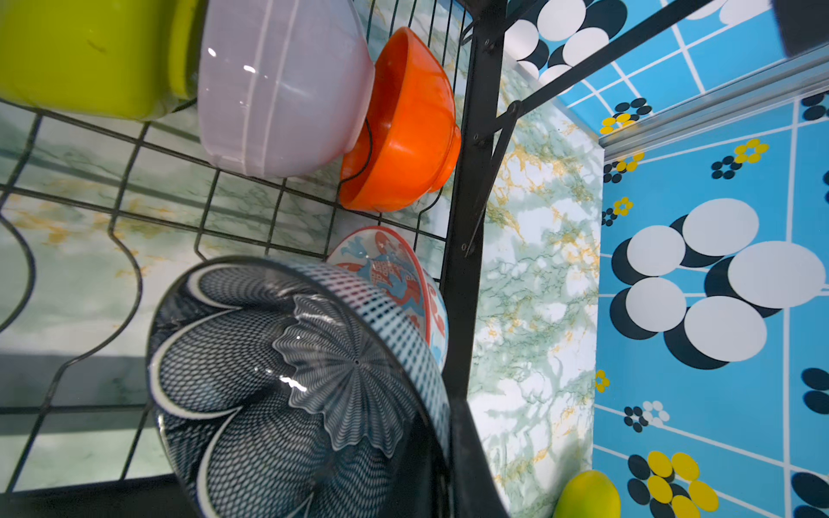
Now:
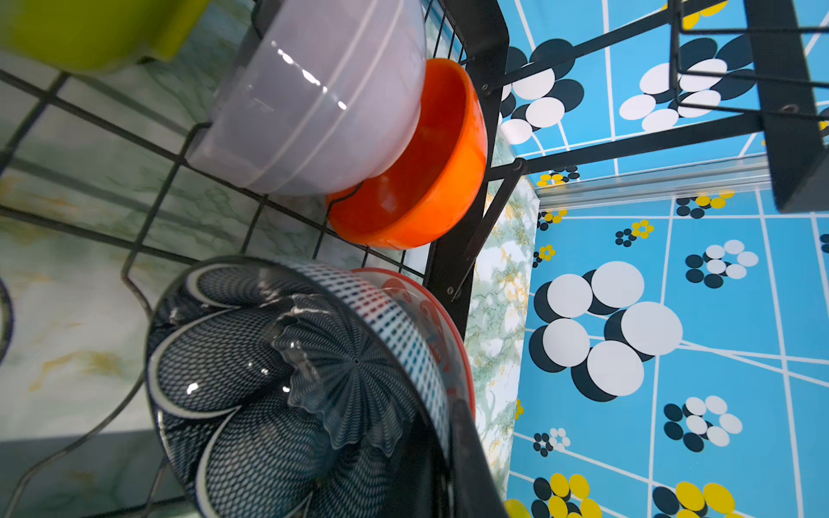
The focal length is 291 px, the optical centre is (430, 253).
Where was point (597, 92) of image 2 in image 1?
[642, 3]
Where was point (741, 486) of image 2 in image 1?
out of view
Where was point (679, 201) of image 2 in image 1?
[806, 101]
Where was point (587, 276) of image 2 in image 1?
[676, 224]
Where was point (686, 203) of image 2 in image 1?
[819, 100]
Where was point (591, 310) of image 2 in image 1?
[684, 263]
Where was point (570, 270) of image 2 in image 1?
[653, 221]
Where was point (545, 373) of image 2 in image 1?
[632, 340]
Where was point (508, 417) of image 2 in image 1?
[584, 386]
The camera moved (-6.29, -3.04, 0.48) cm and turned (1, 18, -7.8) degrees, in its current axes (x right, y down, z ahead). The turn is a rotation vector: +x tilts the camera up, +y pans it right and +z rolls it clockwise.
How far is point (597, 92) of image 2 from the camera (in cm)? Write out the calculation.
Same point in image 1: (642, 3)
Lens distortion: small, but non-square pixels can throw off triangulation
Estimated depth ≈ 38.3 cm
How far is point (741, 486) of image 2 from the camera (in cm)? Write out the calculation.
Same point in image 1: out of view, so can't triangulate
Estimated depth ≈ 33.3 cm
